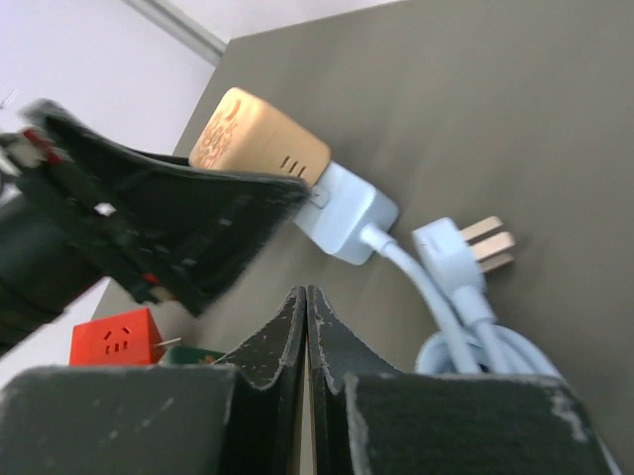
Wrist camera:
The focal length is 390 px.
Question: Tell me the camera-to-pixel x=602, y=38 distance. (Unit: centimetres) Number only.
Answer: 17.3

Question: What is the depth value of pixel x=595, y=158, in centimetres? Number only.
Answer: 15.7

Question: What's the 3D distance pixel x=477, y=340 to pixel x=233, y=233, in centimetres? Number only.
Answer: 11.5

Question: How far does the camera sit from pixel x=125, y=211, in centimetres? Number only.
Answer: 15.0

